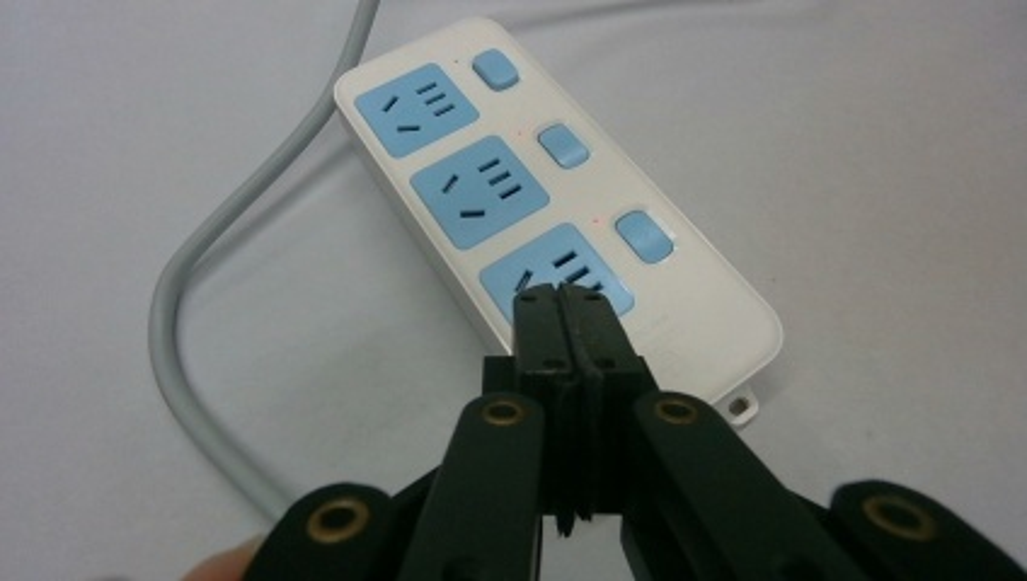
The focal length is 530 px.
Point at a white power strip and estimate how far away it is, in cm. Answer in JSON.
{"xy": [529, 206], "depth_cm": 16.6}
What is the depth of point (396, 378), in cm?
17.4
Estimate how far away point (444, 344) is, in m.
0.179
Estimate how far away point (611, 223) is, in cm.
16.4
